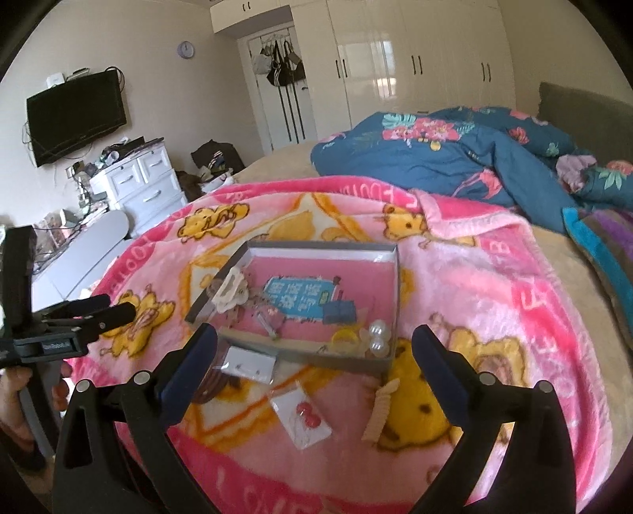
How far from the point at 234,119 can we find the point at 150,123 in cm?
135.8

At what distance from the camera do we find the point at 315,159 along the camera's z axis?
35.94 inches

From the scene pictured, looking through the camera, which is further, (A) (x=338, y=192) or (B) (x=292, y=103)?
(B) (x=292, y=103)

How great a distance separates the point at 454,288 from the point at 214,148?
2392 millimetres

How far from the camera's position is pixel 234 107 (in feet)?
8.267

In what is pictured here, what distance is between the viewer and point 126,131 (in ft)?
4.047

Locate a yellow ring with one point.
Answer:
(343, 339)

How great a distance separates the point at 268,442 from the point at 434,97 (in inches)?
112.18

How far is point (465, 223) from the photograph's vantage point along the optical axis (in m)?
0.438

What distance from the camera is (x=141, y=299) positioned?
44.6 centimetres

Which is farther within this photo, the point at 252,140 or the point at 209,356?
the point at 252,140

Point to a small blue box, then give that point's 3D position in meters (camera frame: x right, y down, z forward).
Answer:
[339, 311], at (0.031, 0.065, 0.300)

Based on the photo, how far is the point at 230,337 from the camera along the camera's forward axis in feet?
0.979

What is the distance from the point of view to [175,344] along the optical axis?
1.109ft

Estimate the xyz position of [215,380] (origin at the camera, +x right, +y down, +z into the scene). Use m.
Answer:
(-0.131, 0.159, 0.273)

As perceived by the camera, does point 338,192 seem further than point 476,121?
No

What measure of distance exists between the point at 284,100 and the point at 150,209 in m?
2.503

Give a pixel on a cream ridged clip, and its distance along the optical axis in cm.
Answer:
(380, 411), 21.1 cm

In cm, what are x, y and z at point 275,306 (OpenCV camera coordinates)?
(-6.1, 7.4, 37.6)

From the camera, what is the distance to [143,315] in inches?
15.59
